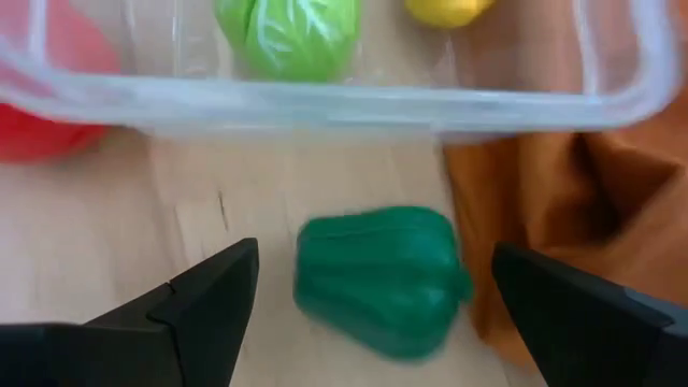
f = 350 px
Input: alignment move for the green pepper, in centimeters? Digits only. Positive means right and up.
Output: 0.1, -0.2
